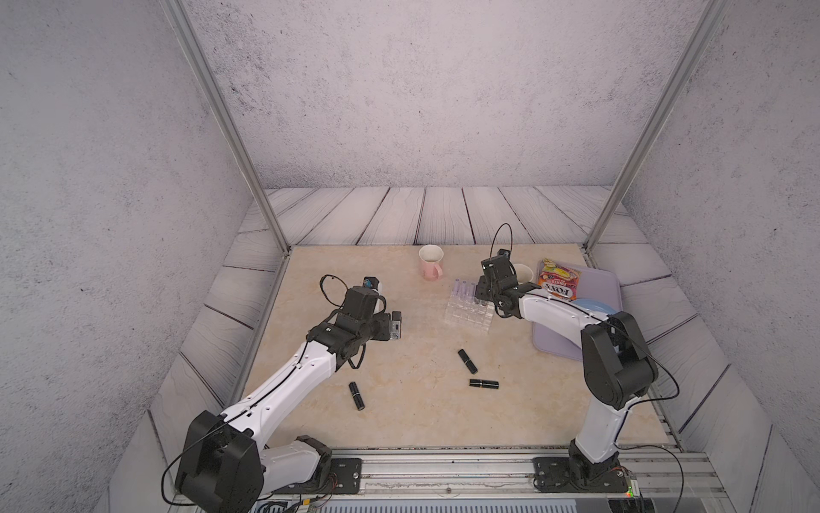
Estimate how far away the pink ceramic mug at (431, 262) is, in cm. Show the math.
Edges: (431, 243), (431, 281)
Actual size ≈ 12.8 cm
Size in pixels = 281 − 243 = 38 px
Focal length ≈ 320 px
Depth = focal length × actual size ÷ size in pixels = 320 × 12.8 ÷ 38 = 107.8 cm
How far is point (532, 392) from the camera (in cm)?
88.3
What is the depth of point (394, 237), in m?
1.245
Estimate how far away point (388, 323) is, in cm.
74.1
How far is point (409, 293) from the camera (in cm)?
109.9
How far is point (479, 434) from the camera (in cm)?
81.1
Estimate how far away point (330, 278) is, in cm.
63.8
